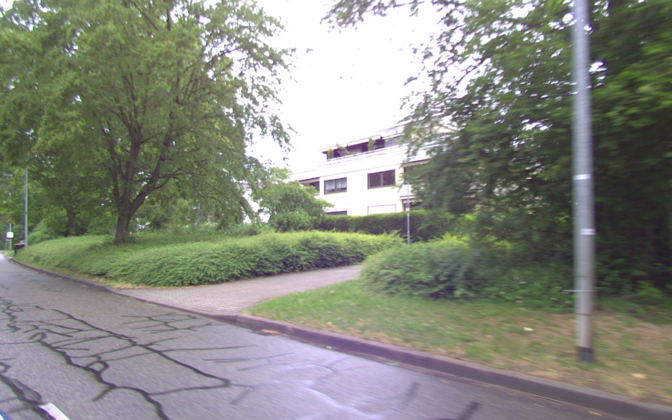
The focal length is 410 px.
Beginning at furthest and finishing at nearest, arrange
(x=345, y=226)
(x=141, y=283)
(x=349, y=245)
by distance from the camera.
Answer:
1. (x=345, y=226)
2. (x=349, y=245)
3. (x=141, y=283)

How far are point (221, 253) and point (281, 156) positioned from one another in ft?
23.8

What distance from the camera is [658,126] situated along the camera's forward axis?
533 centimetres

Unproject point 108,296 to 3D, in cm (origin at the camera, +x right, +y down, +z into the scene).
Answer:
(-640, 238, 1163)

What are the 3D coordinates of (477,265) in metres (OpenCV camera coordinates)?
(2.51, 0.96, 7.32)

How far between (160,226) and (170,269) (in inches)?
635

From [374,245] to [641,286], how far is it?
12.5 metres

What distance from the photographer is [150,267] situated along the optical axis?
41.5ft

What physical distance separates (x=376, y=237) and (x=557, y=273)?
1289cm

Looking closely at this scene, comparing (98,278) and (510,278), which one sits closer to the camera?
(510,278)

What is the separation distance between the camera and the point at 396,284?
861cm

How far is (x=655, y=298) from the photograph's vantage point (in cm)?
597

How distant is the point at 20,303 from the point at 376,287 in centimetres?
838

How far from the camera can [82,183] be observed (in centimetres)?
1647

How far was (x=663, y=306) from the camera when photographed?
5.90 m

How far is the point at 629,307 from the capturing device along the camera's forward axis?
591cm

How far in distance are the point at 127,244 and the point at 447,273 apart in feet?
50.3

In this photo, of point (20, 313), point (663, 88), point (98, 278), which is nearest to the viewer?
point (663, 88)

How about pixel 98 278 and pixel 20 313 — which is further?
pixel 98 278

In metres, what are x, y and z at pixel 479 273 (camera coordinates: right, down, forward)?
(2.51, 1.08, 7.24)

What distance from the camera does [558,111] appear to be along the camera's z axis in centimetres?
515

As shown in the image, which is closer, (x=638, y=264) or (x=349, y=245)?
(x=638, y=264)

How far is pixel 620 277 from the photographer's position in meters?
6.34
